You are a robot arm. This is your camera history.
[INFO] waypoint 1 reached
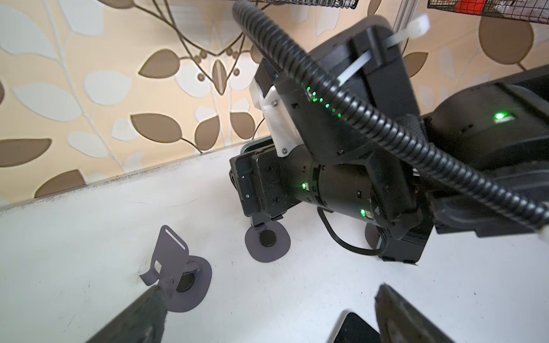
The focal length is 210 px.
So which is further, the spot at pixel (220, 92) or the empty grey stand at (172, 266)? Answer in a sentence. The spot at pixel (220, 92) sits farther back.
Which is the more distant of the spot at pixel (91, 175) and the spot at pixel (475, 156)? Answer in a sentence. The spot at pixel (91, 175) is the farther one.
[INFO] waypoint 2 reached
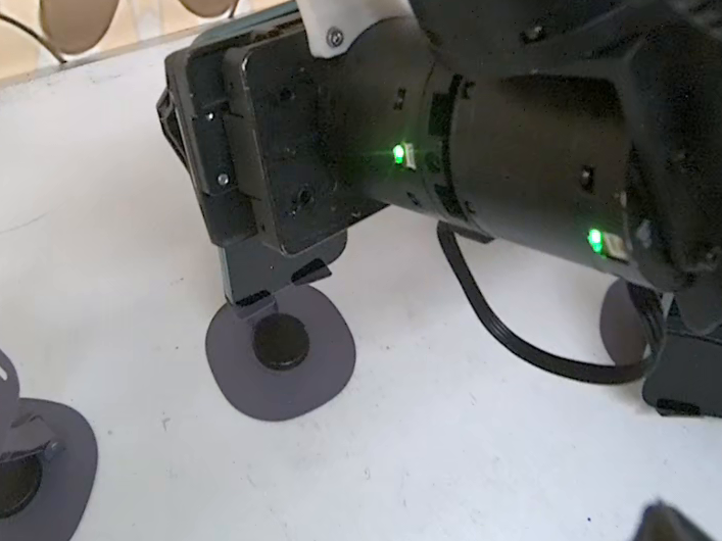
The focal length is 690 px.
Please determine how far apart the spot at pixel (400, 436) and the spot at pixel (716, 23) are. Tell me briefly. Straight line: 32.2 cm.
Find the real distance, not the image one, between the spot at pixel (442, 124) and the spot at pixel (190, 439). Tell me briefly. 25.2 cm or so.
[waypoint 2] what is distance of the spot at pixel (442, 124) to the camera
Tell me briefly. 17.3 cm from the camera.
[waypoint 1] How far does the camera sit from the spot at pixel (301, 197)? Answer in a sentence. The spot at pixel (301, 197) sits about 20.2 cm away.
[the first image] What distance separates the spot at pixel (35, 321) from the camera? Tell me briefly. About 29.0 cm from the camera.
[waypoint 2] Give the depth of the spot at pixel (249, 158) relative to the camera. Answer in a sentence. It's 21.3 cm away.
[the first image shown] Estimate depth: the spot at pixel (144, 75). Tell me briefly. Estimated at 44.5 cm.
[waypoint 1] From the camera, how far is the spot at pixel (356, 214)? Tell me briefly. Estimated at 15.0 cm.
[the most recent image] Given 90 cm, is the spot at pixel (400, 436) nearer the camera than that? Yes.
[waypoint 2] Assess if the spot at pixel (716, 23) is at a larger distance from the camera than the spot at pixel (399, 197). No.
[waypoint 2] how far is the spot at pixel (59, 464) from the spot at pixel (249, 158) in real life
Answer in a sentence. The distance is about 21.9 cm.
